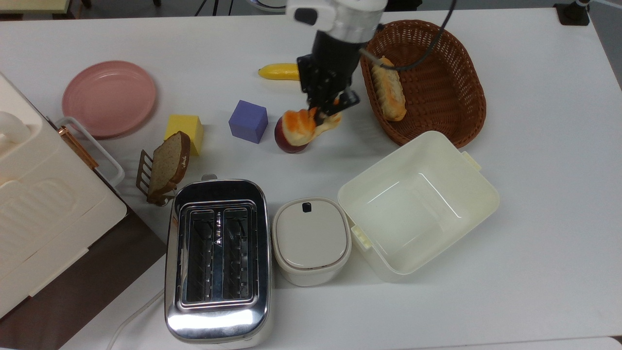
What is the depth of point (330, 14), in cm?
57.7
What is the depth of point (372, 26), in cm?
59.1
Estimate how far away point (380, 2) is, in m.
0.567
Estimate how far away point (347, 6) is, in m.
0.562
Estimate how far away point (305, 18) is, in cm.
58.9
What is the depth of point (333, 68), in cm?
63.7
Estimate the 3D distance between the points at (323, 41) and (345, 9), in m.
0.065
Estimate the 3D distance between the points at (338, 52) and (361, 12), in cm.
7.0
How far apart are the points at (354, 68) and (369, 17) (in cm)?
9.2
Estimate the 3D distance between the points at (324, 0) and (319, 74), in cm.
12.8
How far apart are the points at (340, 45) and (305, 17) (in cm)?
6.2
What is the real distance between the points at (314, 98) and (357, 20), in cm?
17.6
